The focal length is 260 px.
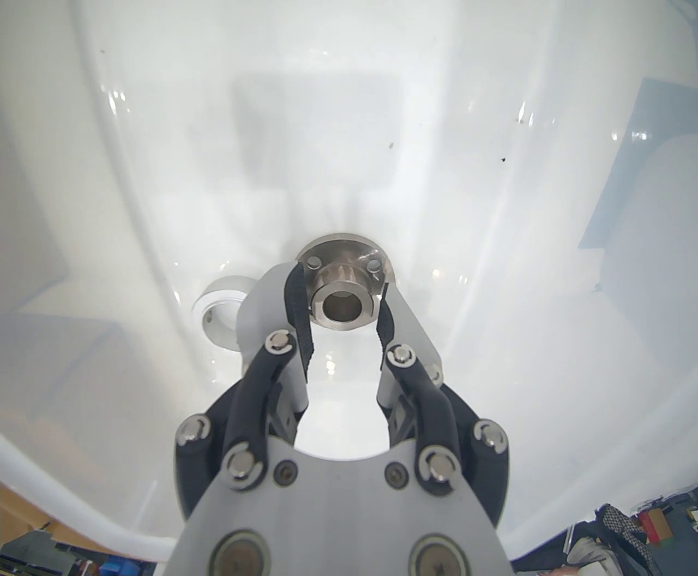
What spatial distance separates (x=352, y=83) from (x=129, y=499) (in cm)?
21.4

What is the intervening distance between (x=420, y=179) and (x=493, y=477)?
0.358 ft

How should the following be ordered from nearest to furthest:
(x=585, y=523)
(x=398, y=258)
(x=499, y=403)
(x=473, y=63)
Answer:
(x=473, y=63) → (x=398, y=258) → (x=499, y=403) → (x=585, y=523)

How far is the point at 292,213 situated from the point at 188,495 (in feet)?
0.35

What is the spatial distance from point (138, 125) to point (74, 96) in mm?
29

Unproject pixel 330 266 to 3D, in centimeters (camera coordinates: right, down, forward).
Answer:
(-0.4, -1.2, 12.8)

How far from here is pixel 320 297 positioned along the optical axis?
0.13 m

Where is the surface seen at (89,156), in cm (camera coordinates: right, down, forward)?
(-11.3, -6.0, 10.9)

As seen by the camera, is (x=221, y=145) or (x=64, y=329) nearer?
(x=221, y=145)

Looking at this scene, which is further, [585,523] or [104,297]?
[585,523]

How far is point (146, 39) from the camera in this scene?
0.09 meters

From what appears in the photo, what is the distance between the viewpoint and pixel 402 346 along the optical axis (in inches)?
3.58

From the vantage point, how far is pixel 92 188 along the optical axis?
4.56 inches

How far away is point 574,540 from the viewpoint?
4.753 ft

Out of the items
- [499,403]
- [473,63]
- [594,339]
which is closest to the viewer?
[473,63]

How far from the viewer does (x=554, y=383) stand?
0.19m

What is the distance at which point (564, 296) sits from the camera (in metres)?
0.15

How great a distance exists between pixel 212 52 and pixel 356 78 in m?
0.05

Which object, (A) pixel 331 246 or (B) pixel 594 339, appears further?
(B) pixel 594 339

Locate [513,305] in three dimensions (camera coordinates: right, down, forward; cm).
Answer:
(10.3, 0.9, 15.1)

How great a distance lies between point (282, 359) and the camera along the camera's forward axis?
8.5 centimetres

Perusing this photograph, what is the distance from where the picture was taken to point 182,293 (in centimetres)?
14.6

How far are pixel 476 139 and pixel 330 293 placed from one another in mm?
91
